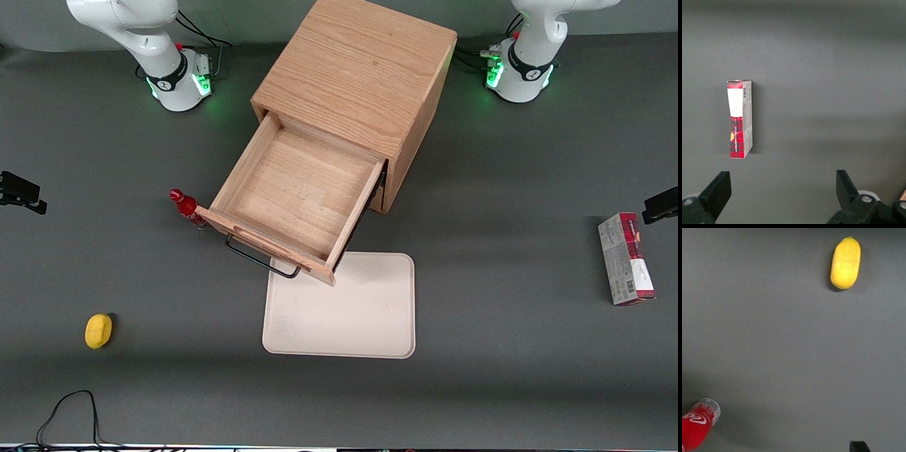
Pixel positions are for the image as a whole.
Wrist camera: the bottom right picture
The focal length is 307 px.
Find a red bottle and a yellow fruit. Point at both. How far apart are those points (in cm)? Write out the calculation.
Red bottle: at (695, 430), depth ≈ 48.0 cm
Yellow fruit: at (845, 262), depth ≈ 51.2 cm
Offset across the image ≈ 36.5 cm
Depth offset = 51.2 - 48.0 = 3.2 cm
Distance = sqrt(offset across the image^2 + depth offset^2) = sqrt(36.5^2 + 3.2^2) = 36.6 cm
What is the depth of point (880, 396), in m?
0.589
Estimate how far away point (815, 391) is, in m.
0.592
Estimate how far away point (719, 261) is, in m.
0.568
